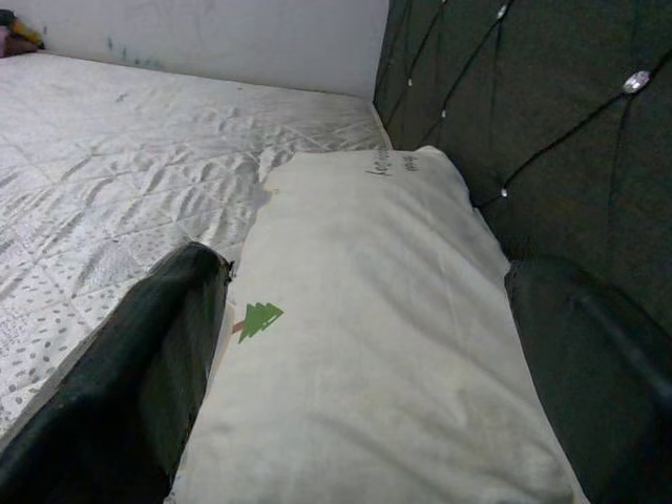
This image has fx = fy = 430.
How far is the surface at 625,124 located from the small green tree @ 258,316?

34.5 centimetres

How far off is the surface at 298,358 from whoever took this picture?

32.4 centimetres

distance camera the surface at 255,323

37.0 centimetres

dist the surface at 562,440 to the surface at 384,155?

55.2 centimetres

How do the surface at 384,155 and the small green tree @ 258,316 compare, which is closer to the camera?

the small green tree @ 258,316

